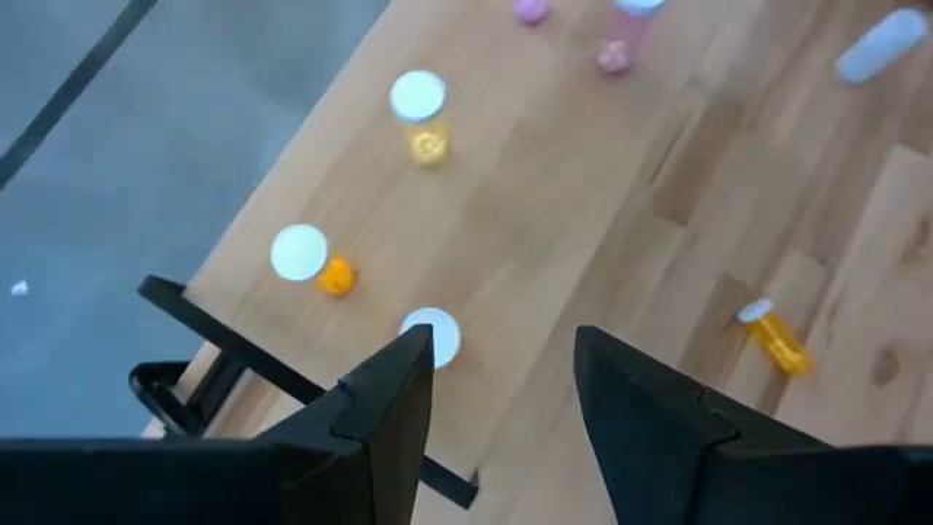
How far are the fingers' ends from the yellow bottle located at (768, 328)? 36.8 centimetres
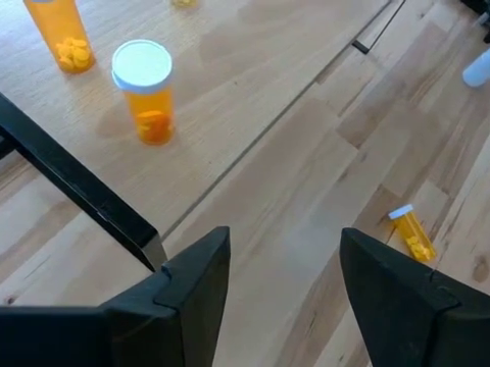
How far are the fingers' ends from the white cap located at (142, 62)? 10.7 centimetres
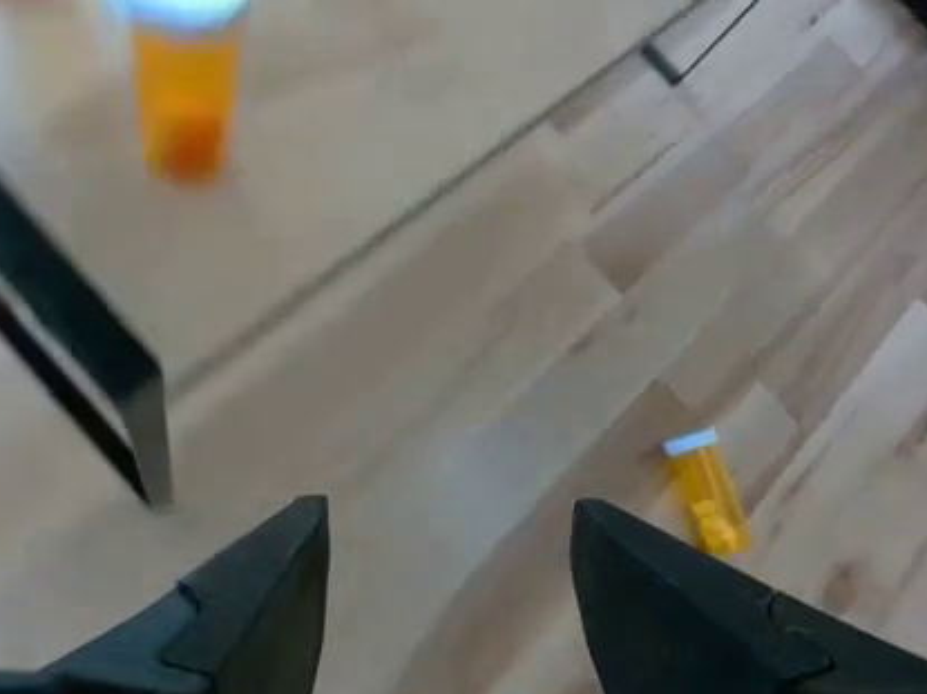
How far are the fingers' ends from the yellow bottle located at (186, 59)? 11.0 centimetres
